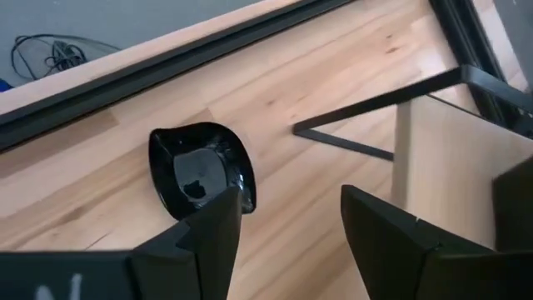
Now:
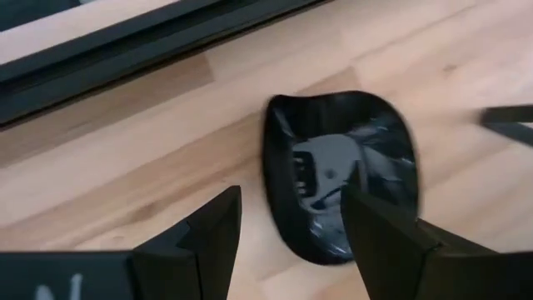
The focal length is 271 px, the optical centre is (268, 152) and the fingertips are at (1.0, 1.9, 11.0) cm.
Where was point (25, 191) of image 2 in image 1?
out of view
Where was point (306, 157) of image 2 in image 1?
[185, 165]
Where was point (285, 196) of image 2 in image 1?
[172, 191]
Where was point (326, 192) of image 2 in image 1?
[201, 186]
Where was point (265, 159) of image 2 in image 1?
[152, 167]
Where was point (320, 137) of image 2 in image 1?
[193, 151]
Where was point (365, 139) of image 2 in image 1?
[217, 150]
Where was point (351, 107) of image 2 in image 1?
[202, 131]
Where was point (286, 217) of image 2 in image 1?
[176, 205]
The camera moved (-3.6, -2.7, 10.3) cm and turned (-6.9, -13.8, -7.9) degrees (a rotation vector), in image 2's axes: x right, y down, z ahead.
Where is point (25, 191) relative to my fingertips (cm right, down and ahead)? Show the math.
In image 1: out of view, so can't triangulate
Depth by eye ≈ 12.7 cm
Right of the camera ≈ -11.6 cm
Down from the camera ≈ 1.8 cm
Offset = (right, down, depth) − fingertips = (-11.6, 1.8, 12.7) − (1.0, 1.9, 11.0) = (-12.6, -0.1, 1.7) cm
If I closed now, would that point be between the fingertips? no
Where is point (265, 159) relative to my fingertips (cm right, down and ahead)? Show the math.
In image 1: (152, 167)
Lens distortion: small
Without the rotation = (152, 167) rotated by (6.9, 13.8, 7.9) degrees = (224, 124)
Shift in x = 224 − 265 = -41 px
Pixels from centre = 224 − 268 = -44 px
Depth = (focal length × move right − pixels from centre × move ahead) / shift = (271 × (-3.6) − (-44) × 10.3) / (-41) = (-975.6 − (-453.2)) / (-41) = -522.4 / (-41) = 12.7 cm
Right of the camera = (x − centre x) × depth / focal length = (265 − 268) × 12.7 / 271 = -0.1 cm
Down from the camera = (y − centre y) × depth / focal length = (159 − 152) × 12.7 / 271 = 0.3 cm
Offset = (right, down, depth) − fingertips = (-0.1, 0.3, 12.7) − (1.0, 1.9, 11.0) = (-1.1, -1.6, 1.7) cm
If I closed now, would that point be between the fingertips? no
